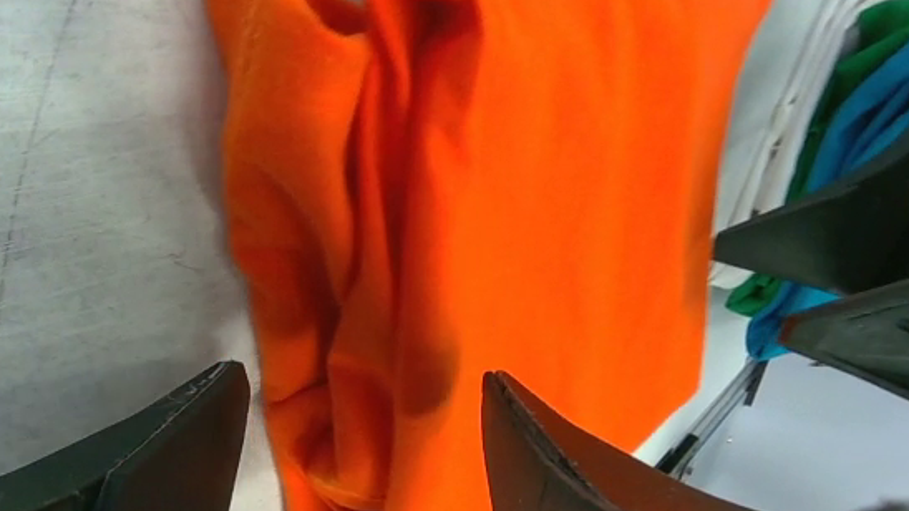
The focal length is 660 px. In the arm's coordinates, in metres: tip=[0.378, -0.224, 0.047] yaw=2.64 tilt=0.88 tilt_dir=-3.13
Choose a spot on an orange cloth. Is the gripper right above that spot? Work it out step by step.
Orange cloth: pixel (473, 158)
Spot straight below the gripper: (326, 362)
Offset right in the image ≈ 0.022 m
Offset up in the image ≈ 0.050 m
Image right, in the arm's axes = (cos(yaw), sin(yaw)) = (cos(2.64), sin(2.64)) = (-0.877, 0.481)
Image up, in the arm's axes = (-sin(yaw), cos(yaw)) = (-0.481, -0.877)
Move = offset right × image right + offset up × image up = 0.022 × (-0.877, 0.481) + 0.050 × (-0.481, -0.877) = (-0.043, -0.033) m
Goal = tip + move = (0.378, -0.224) + (-0.043, -0.033) = (0.335, -0.257) m
Length of the move = √((-0.043)² + (-0.033)²) = 0.054 m
Lined up (within 0.02 m)? 0.054 ≥ 0.02, so no
